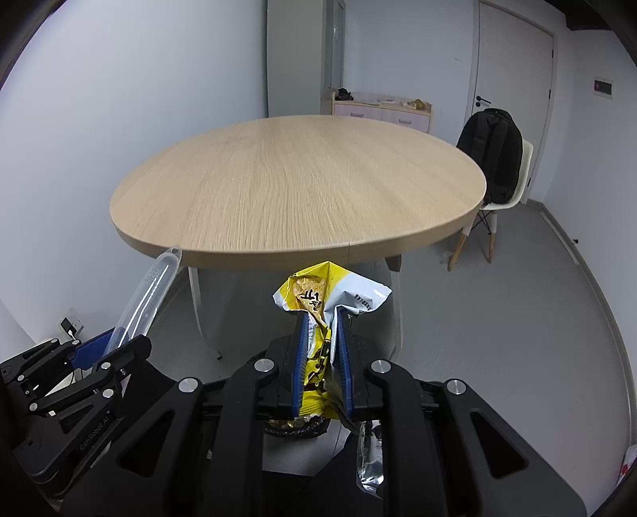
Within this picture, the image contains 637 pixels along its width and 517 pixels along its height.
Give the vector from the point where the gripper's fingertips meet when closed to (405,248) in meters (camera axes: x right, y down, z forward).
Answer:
(0.078, -0.046, 0.099)

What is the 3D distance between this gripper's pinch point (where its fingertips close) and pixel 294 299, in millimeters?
23

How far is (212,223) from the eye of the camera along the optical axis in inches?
9.15

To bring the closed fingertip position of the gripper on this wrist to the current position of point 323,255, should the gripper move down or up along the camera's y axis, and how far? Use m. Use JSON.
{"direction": "up", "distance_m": 0.039}

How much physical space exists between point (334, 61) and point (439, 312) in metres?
1.882

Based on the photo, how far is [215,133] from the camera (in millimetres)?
636

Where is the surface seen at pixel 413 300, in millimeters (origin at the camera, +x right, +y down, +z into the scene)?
(414, 197, 1082)

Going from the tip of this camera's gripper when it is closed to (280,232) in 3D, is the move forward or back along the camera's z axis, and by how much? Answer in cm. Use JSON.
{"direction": "forward", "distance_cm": 8.9}

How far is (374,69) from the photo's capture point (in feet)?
5.635

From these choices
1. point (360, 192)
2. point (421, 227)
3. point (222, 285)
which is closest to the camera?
point (421, 227)

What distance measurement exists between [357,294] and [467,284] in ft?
4.196

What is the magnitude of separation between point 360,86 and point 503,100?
143.6 centimetres

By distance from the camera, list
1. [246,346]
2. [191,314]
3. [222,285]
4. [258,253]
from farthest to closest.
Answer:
[222,285], [191,314], [246,346], [258,253]

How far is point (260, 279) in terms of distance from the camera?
117.5 centimetres

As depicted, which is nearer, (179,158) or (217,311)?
(179,158)

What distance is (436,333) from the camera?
37.10 inches

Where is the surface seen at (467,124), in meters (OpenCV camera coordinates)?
(0.692, -0.650, 0.907)

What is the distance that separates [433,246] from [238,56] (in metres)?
1.667

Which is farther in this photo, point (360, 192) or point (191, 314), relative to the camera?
point (191, 314)

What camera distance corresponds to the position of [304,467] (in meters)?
0.555

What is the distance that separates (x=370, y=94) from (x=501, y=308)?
1963 millimetres

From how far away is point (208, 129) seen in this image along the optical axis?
1.041m

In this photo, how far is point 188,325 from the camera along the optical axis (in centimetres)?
94.5

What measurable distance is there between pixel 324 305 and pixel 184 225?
0.194m

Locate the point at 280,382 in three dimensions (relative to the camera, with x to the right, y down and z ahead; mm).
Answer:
(-14, 40, 72)

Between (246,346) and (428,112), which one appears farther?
(428,112)

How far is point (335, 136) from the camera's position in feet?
1.693
